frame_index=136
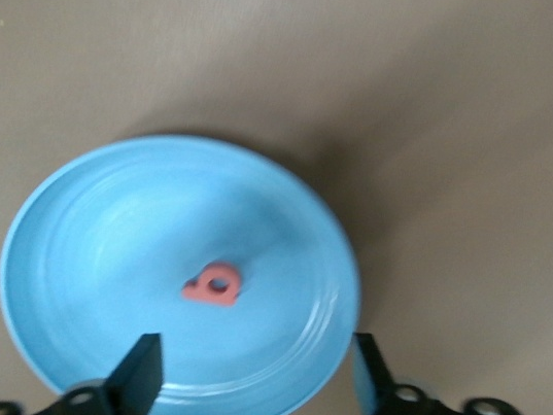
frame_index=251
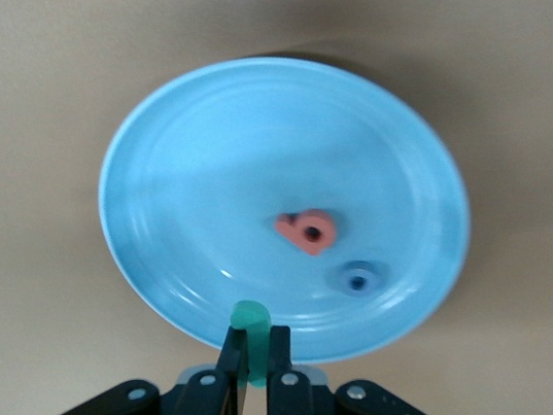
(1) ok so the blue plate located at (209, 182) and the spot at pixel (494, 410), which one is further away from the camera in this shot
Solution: the spot at pixel (494, 410)
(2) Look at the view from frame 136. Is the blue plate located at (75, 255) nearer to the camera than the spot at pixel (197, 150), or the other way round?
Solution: the spot at pixel (197, 150)
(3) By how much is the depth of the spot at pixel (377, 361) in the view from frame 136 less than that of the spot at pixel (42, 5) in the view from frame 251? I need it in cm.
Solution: 5.8 centimeters
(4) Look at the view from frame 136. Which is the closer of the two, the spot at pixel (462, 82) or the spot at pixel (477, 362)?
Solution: the spot at pixel (462, 82)
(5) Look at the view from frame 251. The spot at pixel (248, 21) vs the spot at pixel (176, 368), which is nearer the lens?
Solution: the spot at pixel (248, 21)
